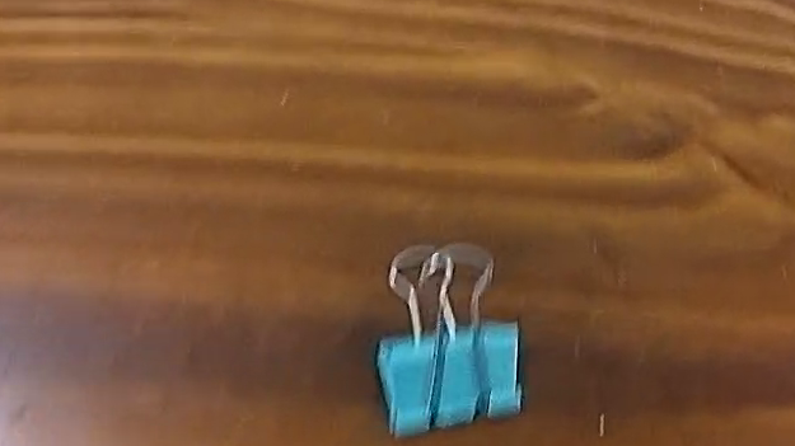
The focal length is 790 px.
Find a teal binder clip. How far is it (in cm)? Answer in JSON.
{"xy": [461, 372], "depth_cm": 14.6}
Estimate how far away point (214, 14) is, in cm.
17.6
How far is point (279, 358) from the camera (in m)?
0.150
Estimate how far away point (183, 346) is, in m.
0.148
